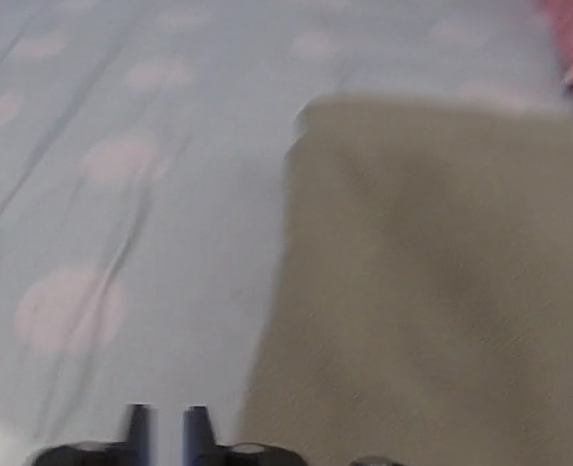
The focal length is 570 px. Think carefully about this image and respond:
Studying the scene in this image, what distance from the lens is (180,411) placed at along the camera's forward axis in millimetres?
292

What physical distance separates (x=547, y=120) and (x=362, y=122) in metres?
0.132

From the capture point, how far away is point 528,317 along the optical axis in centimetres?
25.6

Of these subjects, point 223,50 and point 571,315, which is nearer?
point 571,315

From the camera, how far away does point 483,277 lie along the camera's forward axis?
270 millimetres

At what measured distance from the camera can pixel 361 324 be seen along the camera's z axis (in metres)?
0.261

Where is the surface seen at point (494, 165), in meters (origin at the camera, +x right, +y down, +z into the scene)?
(0.121, -0.040, 0.320)

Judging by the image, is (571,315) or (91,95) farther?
(91,95)

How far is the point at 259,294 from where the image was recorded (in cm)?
35.5

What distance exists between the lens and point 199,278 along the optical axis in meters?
0.363

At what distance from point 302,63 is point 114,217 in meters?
0.280

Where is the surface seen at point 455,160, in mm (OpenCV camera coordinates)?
(98, -42, 322)

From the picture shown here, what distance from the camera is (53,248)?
38.0cm

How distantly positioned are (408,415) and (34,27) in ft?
2.223

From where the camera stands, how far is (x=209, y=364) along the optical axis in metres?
0.316

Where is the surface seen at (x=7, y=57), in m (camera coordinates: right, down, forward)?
(-0.323, -0.217, 0.615)

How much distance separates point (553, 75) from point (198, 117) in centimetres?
40.2

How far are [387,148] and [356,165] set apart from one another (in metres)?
0.023

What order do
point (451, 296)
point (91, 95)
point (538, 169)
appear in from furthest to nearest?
1. point (91, 95)
2. point (538, 169)
3. point (451, 296)

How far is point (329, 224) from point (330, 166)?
44 mm

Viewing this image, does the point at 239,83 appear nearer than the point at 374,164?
No

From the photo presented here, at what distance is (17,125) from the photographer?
0.499 meters

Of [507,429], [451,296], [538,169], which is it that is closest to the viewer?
[507,429]
